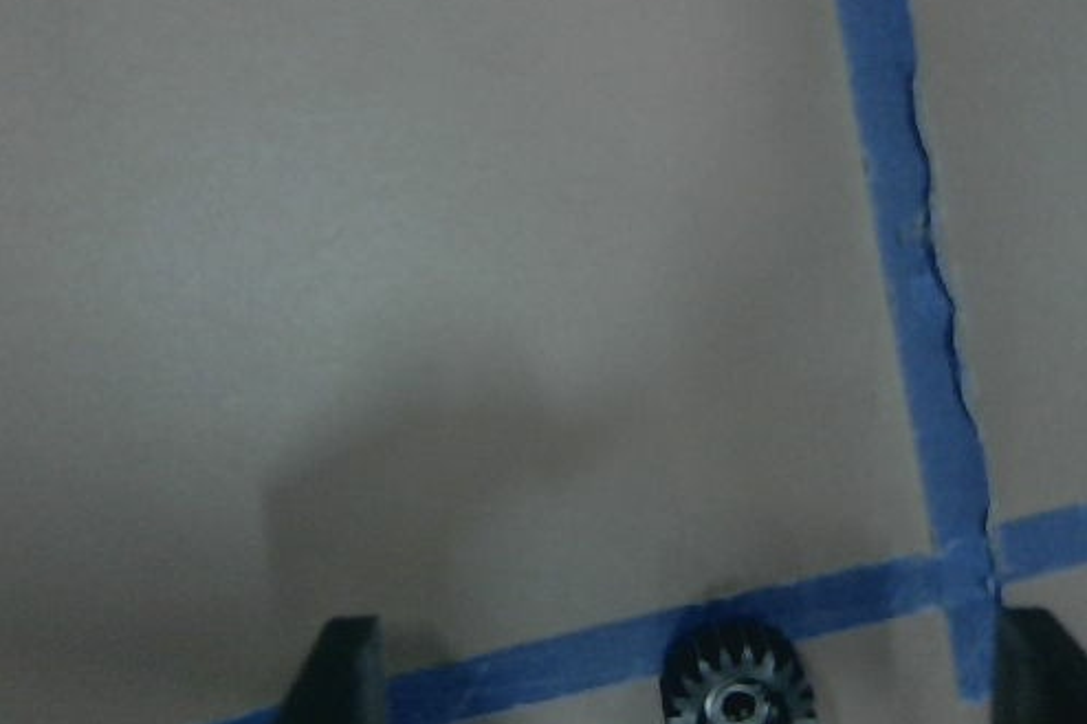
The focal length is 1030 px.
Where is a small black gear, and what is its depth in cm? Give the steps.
Pixel: (740, 707)
Edge pixels: (666, 714), (812, 693)
Apparent size = √((812 - 666)² + (714 - 693)²) = 148 px
Actual size ≈ 2.3 cm
Distance from the camera = focal length × actual size / apparent size = 1030 × 2.3 / 148 = 16.0 cm
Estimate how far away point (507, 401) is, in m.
0.152
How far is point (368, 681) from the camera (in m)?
0.134
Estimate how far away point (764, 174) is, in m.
0.148
